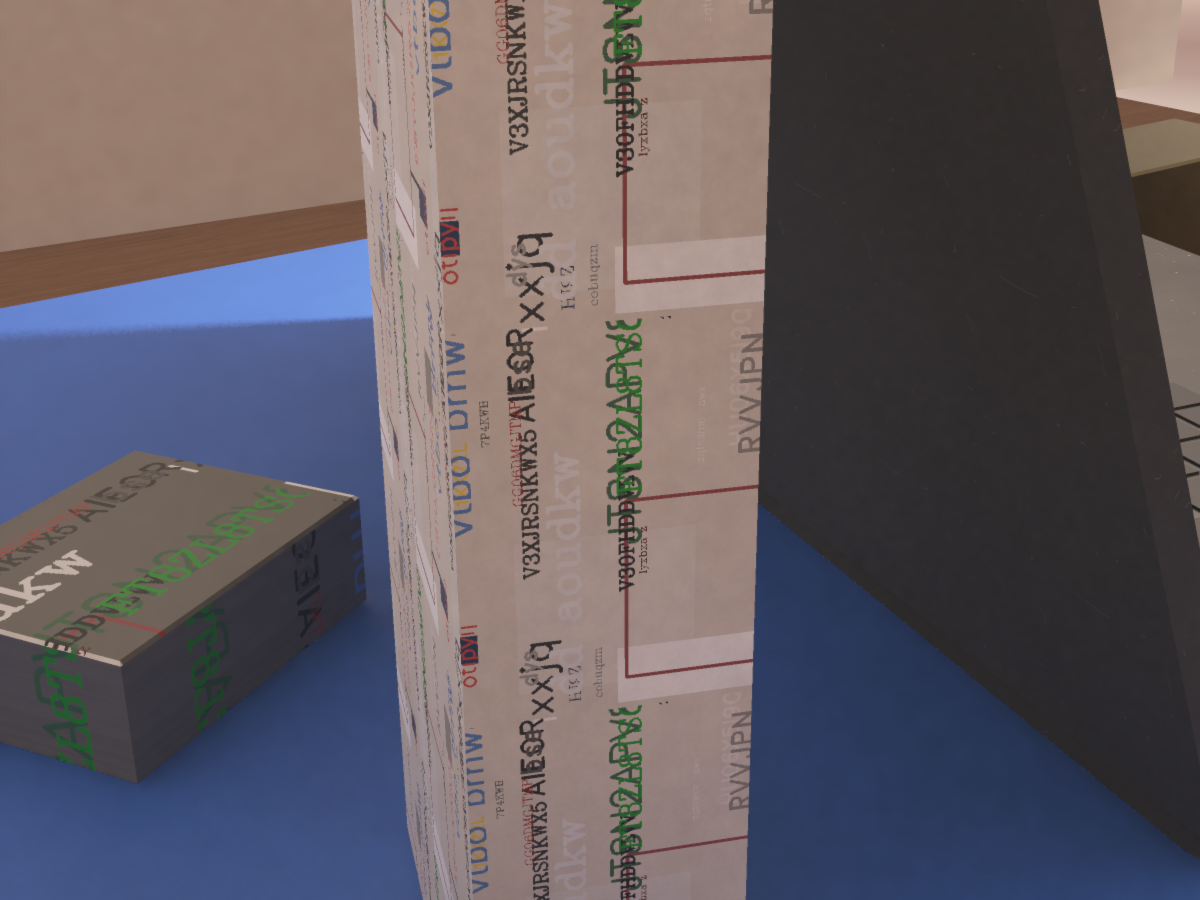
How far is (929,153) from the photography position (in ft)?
0.89

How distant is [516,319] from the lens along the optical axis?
189 millimetres

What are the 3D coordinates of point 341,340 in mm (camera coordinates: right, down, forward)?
(-90, -38, 582)

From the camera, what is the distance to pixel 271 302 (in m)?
0.62

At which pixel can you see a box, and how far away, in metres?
(162, 604), 0.348 metres

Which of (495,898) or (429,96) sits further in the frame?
(495,898)

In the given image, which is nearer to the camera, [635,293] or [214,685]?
[635,293]

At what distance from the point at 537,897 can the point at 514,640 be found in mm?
39

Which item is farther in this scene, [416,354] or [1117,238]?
[1117,238]

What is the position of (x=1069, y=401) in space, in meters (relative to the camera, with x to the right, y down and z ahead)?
(0.076, -0.008, 0.270)

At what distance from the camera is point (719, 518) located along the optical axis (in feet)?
0.67

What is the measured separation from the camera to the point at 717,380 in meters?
0.20

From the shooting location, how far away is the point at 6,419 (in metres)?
0.52

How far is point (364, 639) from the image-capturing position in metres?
0.39

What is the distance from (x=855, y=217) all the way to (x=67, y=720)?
0.19 meters

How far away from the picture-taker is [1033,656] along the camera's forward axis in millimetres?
336

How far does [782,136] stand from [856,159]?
0.092ft

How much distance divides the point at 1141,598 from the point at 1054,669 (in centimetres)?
5.2
